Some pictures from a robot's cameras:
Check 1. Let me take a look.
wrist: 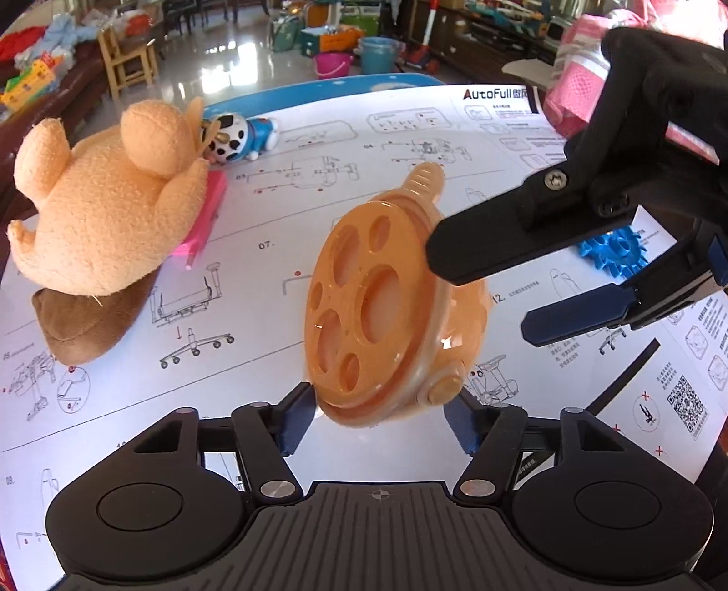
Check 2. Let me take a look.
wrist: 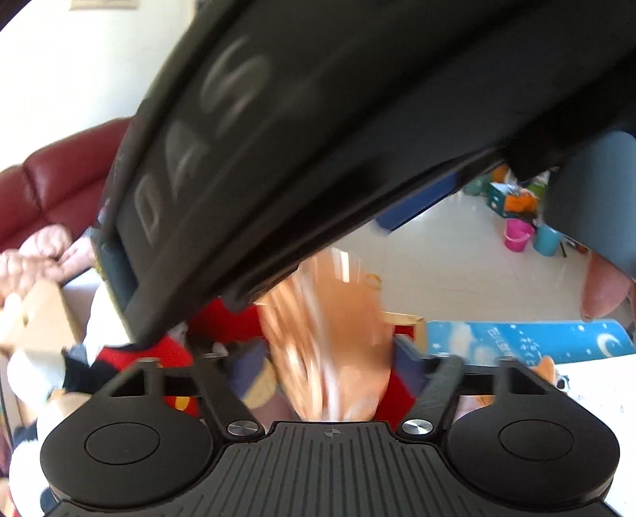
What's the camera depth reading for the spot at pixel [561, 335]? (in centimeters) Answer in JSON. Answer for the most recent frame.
{"result_cm": 45.0}
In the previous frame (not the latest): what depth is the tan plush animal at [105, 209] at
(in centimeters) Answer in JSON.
{"result_cm": 12.8}
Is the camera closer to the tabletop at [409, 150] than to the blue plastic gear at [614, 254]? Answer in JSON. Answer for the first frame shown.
{"result": false}
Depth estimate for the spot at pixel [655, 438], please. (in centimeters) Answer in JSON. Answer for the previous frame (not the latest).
{"result_cm": 17.5}
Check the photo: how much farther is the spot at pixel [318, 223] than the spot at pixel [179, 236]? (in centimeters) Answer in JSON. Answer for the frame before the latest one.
{"result_cm": 9.2}
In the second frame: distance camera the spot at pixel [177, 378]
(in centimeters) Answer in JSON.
{"result_cm": 8.2}
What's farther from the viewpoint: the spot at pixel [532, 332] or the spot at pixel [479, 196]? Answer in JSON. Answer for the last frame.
{"result": "spot at pixel [479, 196]"}
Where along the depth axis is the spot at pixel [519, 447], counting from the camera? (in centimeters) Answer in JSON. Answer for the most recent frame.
{"result_cm": 4.6}
